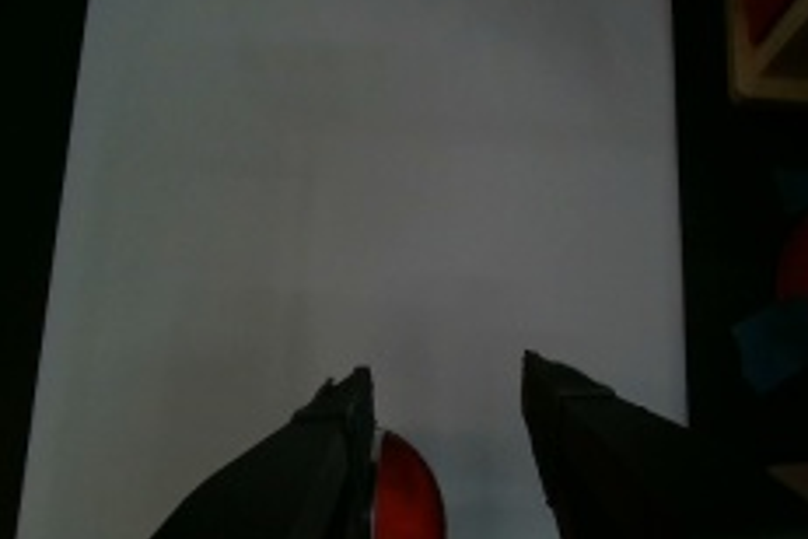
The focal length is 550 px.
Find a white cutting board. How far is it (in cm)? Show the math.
Pixel: (417, 131)
Edge pixels: (58, 259), (679, 302)
Apparent size = sqrt((679 - 58)^2 + (302 - 259)^2) = 622 px
Real size ≈ 27.3 cm
Distance from the camera = focal length * real size / apparent size = 550 * 27.3 / 622 = 24.1 cm
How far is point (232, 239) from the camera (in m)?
0.241
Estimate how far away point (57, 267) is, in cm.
23.8
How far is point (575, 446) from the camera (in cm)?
10.8
